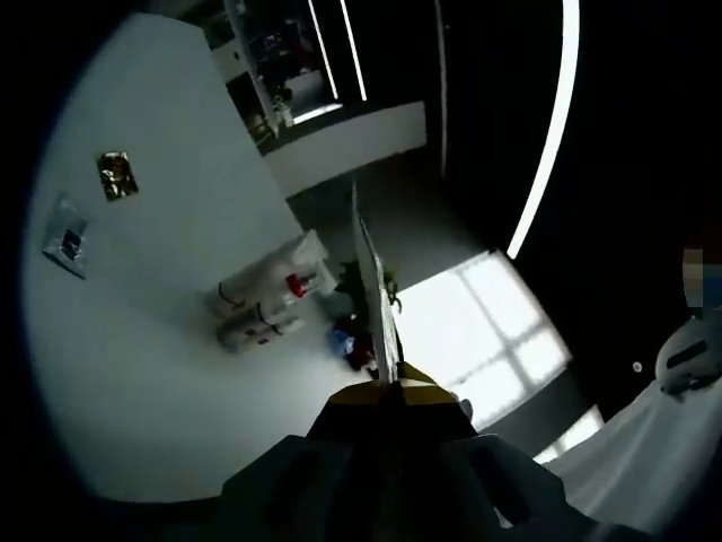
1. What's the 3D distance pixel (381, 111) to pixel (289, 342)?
It comes to 2.77 metres.
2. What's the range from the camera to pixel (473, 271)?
2.68 metres or so.
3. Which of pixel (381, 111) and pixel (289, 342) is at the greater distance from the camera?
Pixel (381, 111) is deeper.
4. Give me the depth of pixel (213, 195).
Roughly 0.37 metres from the viewpoint.
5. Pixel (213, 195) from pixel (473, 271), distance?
Around 2.69 metres.
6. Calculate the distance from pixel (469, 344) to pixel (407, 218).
Roughly 1.79 metres in a straight line.
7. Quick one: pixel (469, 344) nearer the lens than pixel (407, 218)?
Yes.
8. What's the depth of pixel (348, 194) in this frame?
Its depth is about 3.37 metres.
